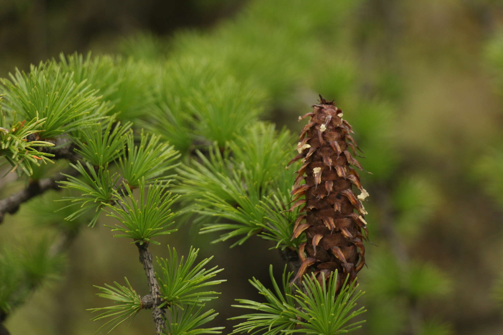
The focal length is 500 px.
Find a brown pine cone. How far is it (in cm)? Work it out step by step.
Pixel: (329, 196)
Edges: (323, 98), (339, 287)
Apparent span = √((339 − 323)² + (287 − 98)²) = 190 px
True span ≈ 7.5 cm
Depth = focal length × true span ÷ apparent span = 500 × 7.5 ÷ 190 = 19.7 cm
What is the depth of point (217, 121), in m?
0.267
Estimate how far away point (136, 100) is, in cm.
27.0
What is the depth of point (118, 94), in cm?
26.1
